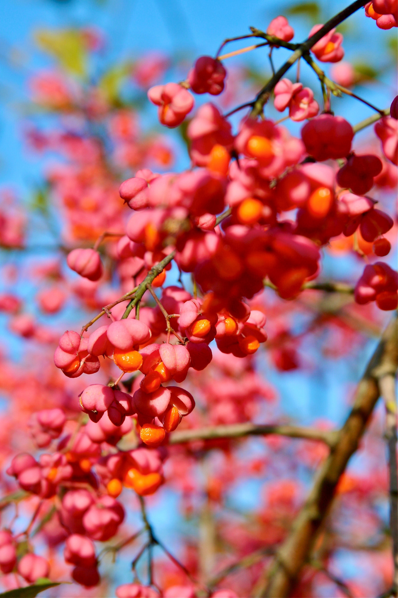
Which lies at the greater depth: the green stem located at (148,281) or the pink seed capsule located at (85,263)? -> The pink seed capsule.
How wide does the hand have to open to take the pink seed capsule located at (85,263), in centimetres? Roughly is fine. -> 1 centimetre.
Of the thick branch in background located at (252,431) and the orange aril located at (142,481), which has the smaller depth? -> The orange aril.
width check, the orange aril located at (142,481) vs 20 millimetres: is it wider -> No.
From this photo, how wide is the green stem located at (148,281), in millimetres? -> 2 millimetres.
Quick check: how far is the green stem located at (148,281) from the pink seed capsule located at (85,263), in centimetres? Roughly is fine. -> 7 centimetres.
